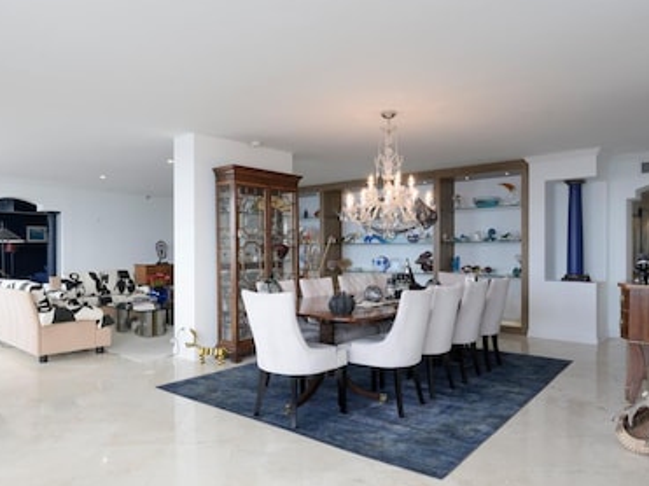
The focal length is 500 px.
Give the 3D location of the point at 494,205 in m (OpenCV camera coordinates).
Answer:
(2.55, -0.54, 7.85)

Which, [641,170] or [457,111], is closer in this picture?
[457,111]

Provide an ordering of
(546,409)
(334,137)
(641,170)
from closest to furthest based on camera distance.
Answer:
(546,409) < (334,137) < (641,170)

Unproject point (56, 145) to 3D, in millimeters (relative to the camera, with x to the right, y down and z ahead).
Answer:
(-3304, -1182, 6104)

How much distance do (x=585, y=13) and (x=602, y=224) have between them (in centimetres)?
486

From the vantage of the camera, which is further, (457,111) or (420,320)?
(457,111)

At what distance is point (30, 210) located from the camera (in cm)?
924

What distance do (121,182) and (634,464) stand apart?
8.90 meters

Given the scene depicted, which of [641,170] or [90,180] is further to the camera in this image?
[90,180]

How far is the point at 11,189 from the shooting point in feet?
28.6

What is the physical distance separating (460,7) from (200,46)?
1544 millimetres

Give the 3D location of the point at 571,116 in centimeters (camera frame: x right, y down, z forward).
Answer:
(233, -119, 504)

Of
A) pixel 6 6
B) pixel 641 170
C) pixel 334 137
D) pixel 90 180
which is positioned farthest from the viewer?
pixel 90 180

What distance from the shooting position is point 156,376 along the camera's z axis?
4.73 metres

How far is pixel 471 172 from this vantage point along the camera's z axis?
7.54 metres

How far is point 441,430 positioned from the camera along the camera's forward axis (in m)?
3.36

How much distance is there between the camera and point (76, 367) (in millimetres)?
5059

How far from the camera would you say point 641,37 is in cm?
327

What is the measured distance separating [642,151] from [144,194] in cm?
917

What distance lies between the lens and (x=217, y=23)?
2892 mm

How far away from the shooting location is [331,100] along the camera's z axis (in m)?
4.31

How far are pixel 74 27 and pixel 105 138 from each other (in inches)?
122

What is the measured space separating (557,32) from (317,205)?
6.86 m
